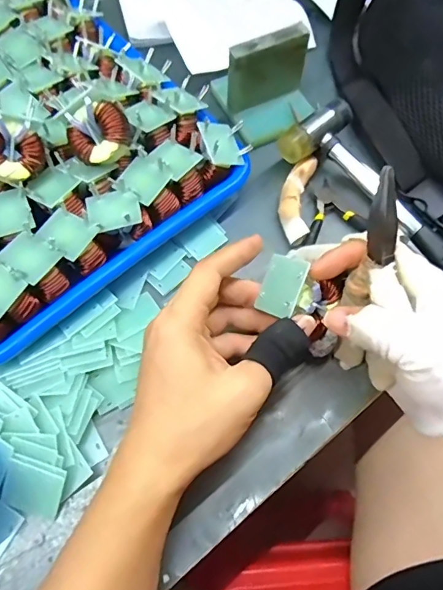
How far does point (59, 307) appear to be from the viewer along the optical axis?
0.298 meters

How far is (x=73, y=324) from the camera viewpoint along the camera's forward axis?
303 millimetres

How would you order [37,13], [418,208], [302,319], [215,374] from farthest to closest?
[37,13] → [418,208] → [302,319] → [215,374]

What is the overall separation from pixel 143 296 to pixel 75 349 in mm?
59

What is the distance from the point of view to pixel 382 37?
0.381 metres

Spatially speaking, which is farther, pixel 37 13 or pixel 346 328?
pixel 37 13

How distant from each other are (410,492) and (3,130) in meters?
0.485

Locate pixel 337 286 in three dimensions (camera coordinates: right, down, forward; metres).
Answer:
(0.071, -0.005, 0.280)

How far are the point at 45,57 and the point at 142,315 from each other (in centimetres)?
22.4

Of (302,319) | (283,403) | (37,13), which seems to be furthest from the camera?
(37,13)

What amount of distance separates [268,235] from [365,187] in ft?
0.262

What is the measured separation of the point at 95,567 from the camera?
0.715 ft

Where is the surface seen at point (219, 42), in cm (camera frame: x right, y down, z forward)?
(-0.1, -22.6, 40.7)

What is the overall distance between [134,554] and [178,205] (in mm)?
219

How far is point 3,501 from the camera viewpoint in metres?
0.270

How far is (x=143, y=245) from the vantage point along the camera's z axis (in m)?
0.315

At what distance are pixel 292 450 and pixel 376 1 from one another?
38.3 centimetres

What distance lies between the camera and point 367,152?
1.235ft

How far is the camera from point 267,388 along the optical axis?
233mm

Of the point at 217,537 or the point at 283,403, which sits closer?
the point at 217,537

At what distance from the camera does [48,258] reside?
283 millimetres

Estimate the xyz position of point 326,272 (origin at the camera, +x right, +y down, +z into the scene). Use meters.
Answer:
(0.061, -0.013, 0.266)

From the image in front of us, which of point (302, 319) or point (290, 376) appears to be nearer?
point (302, 319)
